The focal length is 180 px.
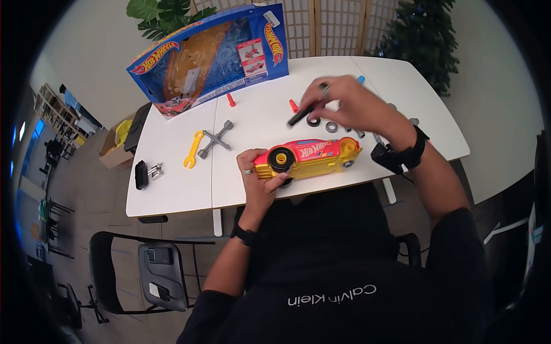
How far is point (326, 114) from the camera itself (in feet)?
0.834

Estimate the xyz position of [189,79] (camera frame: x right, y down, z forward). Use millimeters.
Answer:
(-321, -338, 495)

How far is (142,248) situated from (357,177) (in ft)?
3.576

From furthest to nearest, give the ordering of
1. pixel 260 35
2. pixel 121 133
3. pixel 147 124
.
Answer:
pixel 121 133
pixel 147 124
pixel 260 35

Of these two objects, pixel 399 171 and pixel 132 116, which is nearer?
pixel 399 171

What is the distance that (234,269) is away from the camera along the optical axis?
332 millimetres

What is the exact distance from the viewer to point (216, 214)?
3.820ft

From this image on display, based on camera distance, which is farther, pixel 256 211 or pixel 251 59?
pixel 251 59

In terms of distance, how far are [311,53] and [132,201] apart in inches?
57.49

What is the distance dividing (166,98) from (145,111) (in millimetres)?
945

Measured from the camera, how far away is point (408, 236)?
39.9 cm

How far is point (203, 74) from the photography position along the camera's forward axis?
53.6 centimetres

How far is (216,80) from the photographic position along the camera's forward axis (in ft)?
1.939

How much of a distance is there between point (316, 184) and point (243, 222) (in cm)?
19.7

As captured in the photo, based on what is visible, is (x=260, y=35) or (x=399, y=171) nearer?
(x=399, y=171)

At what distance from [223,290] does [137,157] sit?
59.9 centimetres

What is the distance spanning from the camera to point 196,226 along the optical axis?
1.125m

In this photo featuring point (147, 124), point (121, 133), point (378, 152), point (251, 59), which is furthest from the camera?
point (121, 133)

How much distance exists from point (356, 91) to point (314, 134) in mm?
295

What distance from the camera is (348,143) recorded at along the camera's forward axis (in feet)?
1.126

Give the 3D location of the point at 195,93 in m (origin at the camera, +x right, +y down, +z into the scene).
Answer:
(-0.346, -0.332, 0.604)

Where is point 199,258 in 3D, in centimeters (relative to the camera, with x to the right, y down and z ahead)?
(-50.8, 52.1, 93.3)

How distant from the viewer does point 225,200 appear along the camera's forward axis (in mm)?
437
